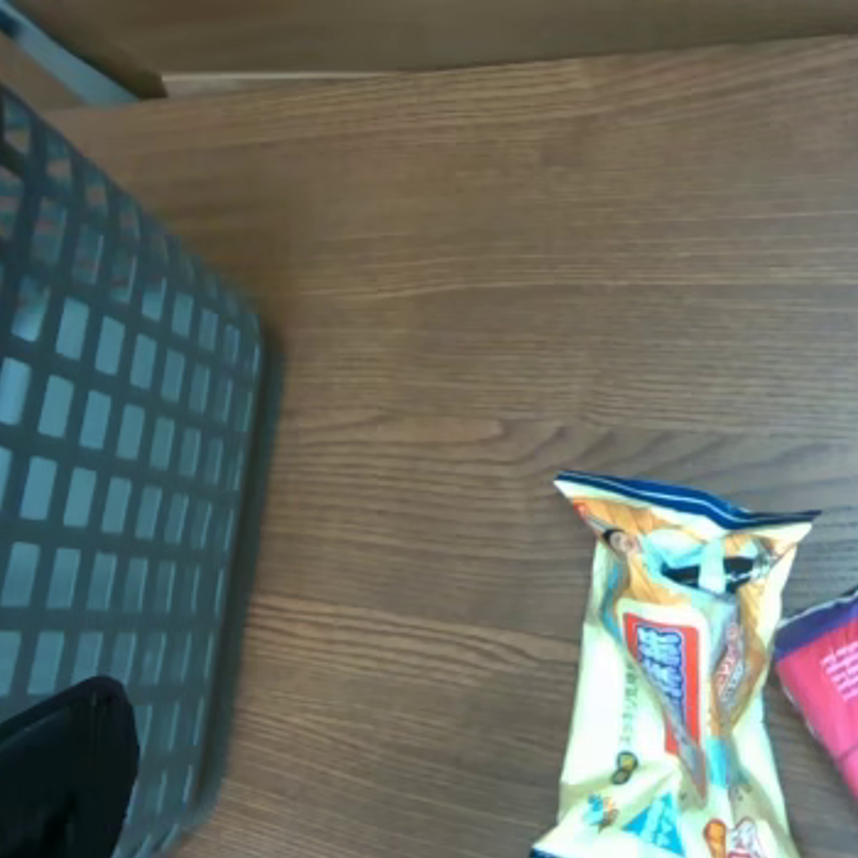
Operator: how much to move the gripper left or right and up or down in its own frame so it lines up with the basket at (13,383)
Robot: 8.3 in left and 1.9 in down
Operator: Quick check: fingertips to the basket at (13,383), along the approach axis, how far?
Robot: ~8.9 in
